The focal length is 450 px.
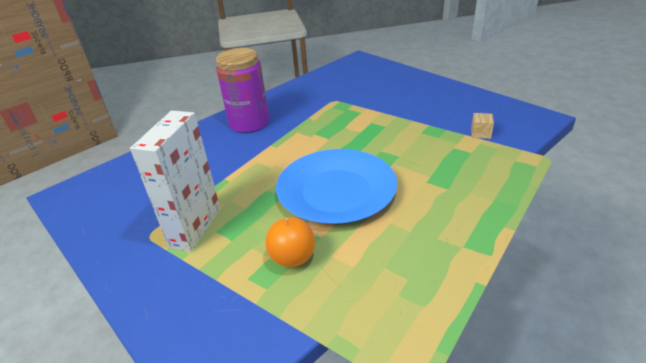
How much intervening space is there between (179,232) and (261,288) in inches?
5.58

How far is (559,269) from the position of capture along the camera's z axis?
1534 millimetres

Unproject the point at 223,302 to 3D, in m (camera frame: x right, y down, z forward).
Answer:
(-0.125, 0.151, 0.563)

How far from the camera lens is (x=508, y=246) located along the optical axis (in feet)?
5.349

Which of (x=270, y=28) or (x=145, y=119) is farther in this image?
(x=145, y=119)

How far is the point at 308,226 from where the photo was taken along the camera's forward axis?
0.589m

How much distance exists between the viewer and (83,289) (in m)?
1.604

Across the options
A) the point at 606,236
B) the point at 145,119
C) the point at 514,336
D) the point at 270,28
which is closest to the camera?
the point at 514,336

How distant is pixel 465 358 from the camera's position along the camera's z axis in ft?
4.261

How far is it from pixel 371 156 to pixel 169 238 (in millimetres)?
348

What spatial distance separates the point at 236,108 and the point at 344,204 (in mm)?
307

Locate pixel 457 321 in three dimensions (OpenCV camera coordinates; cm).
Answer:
(15.5, 16.2, 51.8)

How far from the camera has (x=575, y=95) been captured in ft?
8.158

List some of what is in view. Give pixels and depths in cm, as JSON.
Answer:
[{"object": "box", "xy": [177, 178], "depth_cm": 58.2}, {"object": "jar", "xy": [242, 89], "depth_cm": 82.8}, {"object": "cube", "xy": [481, 125], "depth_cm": 80.3}, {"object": "plate", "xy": [336, 186], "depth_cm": 72.8}]

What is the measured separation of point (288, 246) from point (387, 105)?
48.3 centimetres

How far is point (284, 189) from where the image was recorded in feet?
2.331

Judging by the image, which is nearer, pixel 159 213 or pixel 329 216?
pixel 159 213

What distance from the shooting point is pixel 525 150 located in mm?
779
